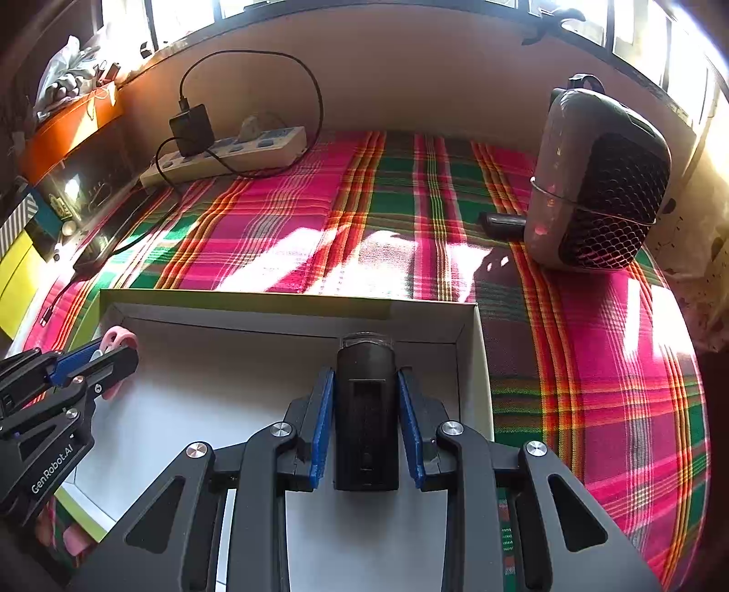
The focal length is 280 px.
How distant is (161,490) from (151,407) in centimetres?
10.6

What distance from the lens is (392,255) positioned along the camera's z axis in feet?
0.592

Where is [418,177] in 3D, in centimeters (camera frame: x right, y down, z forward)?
(5.4, -12.4, 24.8)

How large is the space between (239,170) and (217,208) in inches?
2.94

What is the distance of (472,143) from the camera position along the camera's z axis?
0.309 meters

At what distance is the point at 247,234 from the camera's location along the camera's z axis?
204mm

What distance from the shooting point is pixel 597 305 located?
0.151m

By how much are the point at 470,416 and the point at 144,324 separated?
0.207 m

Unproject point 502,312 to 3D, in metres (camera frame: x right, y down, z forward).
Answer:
(0.084, 0.004, 0.153)

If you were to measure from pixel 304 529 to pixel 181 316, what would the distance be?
134mm

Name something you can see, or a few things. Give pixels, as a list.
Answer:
- grey mesh speaker (597, 182)

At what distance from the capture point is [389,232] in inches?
7.62

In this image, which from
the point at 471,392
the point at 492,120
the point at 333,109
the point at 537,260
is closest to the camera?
the point at 471,392

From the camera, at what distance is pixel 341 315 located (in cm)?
12.6

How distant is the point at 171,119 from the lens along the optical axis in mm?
237

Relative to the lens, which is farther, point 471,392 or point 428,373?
point 428,373

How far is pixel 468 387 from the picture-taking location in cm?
11.1

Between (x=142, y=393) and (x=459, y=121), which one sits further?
(x=459, y=121)
